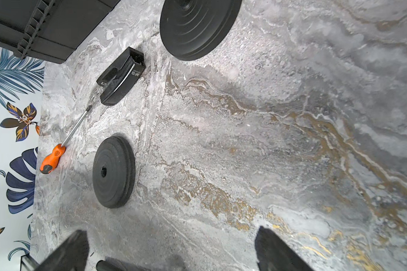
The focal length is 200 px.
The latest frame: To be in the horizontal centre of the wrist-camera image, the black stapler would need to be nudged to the right.
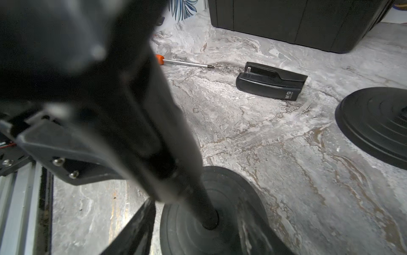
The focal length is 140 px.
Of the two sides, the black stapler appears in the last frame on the right.
